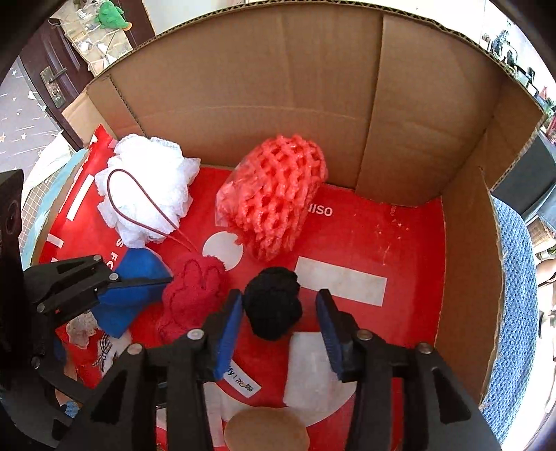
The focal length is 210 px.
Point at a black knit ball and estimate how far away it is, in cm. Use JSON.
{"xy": [273, 309], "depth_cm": 11.0}
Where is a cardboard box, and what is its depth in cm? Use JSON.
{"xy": [412, 115], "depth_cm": 8.2}
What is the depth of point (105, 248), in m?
0.171
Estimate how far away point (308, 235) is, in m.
0.153
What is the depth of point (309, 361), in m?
0.103
